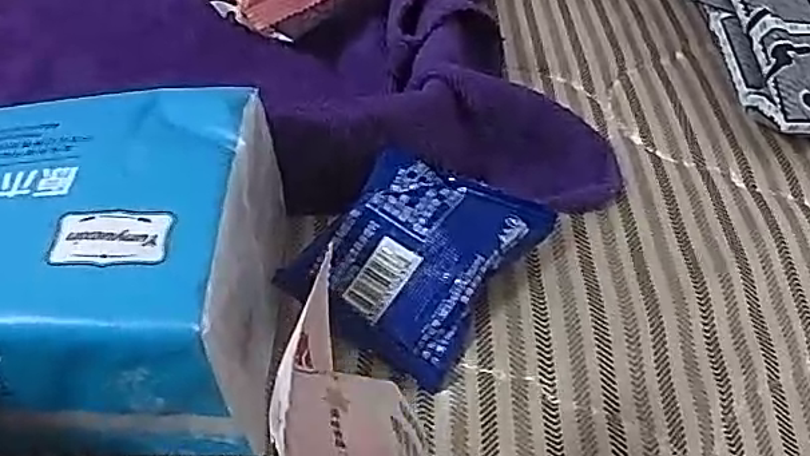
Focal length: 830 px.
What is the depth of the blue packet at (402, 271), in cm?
23.6
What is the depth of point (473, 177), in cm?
24.9
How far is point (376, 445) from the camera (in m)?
0.115
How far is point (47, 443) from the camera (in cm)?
20.0
